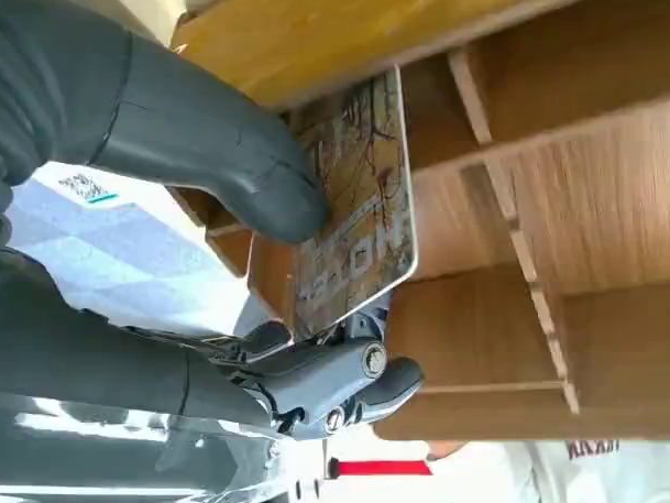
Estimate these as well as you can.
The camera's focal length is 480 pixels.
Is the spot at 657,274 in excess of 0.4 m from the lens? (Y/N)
N

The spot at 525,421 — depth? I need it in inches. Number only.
8.8

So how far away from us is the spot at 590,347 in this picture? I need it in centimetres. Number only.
22.9

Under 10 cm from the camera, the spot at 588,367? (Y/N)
N

